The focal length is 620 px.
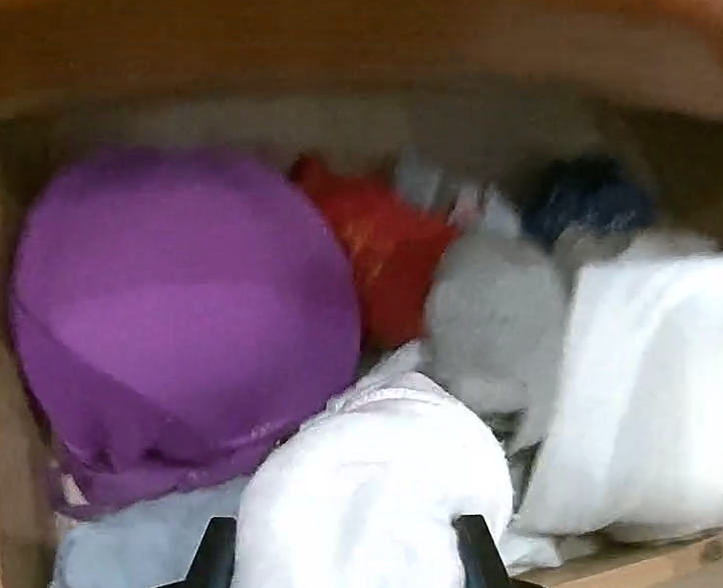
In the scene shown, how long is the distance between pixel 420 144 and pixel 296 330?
5.55 inches

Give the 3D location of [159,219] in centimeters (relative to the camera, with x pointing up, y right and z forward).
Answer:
(2.6, -6.6, 19.5)

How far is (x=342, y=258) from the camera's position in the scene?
21.8cm

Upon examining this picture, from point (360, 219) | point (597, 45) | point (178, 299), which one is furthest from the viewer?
point (360, 219)

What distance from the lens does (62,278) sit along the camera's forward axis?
0.607 feet

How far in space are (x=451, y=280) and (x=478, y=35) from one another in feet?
0.32

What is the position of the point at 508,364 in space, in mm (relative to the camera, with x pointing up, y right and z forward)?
(-23, 50, 202)

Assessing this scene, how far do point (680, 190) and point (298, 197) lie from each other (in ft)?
0.80

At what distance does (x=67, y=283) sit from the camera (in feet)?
0.61

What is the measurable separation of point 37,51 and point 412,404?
11.6cm

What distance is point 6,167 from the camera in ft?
0.70

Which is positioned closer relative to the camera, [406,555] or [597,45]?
[406,555]

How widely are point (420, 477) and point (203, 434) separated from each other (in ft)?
0.36

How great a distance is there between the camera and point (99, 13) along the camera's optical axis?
11.0cm

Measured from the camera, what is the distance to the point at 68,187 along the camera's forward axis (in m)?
0.19

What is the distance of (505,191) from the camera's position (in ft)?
1.00

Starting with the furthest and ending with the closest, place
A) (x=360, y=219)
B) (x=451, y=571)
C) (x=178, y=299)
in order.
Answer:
(x=360, y=219)
(x=178, y=299)
(x=451, y=571)

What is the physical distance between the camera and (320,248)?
0.21 m

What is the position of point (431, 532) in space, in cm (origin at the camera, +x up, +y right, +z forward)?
(-4.2, 1.3, 10.4)

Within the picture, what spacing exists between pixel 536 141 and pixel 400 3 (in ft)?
0.69

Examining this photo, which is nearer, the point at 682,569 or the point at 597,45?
the point at 597,45

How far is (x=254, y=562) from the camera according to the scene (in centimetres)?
9.7

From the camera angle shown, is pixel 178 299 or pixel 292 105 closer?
pixel 178 299
